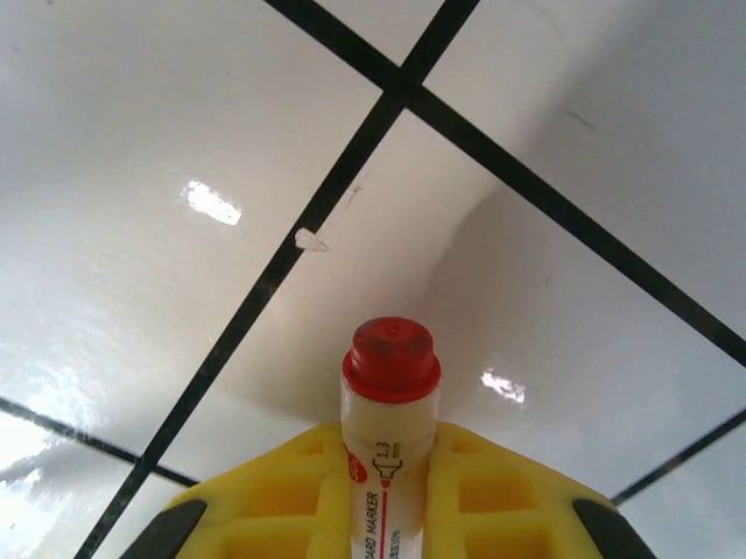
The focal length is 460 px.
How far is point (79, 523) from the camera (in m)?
0.119
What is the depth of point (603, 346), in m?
0.090
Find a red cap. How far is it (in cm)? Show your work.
Location: (389, 367)
Edges: (344, 360), (437, 360)
Size in the image = 437 - 344 = 93 px
Real size: about 1.5 cm
Depth = focal length * real size / size in the image = 460 * 1.5 / 93 = 7.4 cm
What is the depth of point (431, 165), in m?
0.073
